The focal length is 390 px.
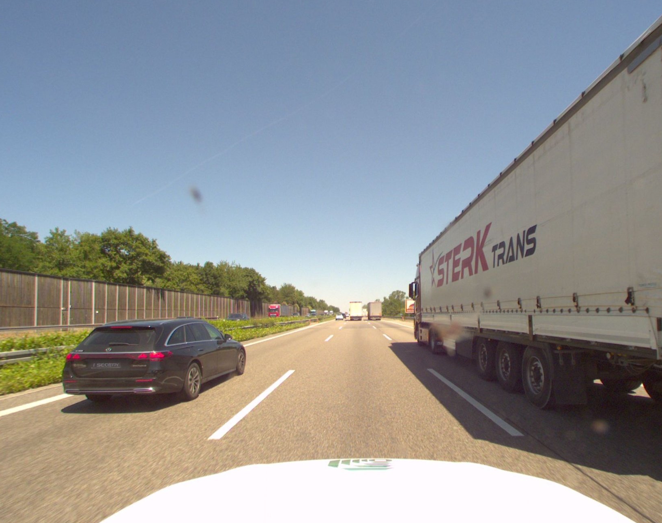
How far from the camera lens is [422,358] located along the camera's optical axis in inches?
496

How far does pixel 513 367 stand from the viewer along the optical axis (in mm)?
6881

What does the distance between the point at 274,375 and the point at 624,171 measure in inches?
323

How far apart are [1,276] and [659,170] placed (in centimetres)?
4186

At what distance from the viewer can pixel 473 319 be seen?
8887mm

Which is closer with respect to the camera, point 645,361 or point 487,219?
point 645,361

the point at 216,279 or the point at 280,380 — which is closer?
the point at 280,380

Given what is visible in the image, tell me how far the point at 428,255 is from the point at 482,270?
6.42 meters

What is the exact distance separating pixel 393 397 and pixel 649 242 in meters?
4.56

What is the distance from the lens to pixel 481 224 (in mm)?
8357

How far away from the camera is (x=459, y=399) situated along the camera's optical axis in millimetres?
6478

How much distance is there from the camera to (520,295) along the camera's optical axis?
627cm

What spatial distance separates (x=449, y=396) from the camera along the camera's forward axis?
22.1ft

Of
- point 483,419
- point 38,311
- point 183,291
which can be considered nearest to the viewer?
point 483,419

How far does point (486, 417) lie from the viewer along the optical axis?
17.6 feet

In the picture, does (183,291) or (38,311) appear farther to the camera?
(183,291)

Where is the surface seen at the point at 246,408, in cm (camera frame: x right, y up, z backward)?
(-137, -237, -627)

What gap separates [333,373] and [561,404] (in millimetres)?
5689

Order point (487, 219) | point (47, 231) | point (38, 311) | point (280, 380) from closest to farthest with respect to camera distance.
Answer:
point (487, 219) < point (280, 380) < point (38, 311) < point (47, 231)

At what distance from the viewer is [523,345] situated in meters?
6.32

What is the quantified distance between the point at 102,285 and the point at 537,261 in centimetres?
4775

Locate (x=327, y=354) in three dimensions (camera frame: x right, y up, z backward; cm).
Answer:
(-8, -349, -1451)

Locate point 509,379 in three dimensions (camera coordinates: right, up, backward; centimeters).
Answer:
(339, -219, -701)
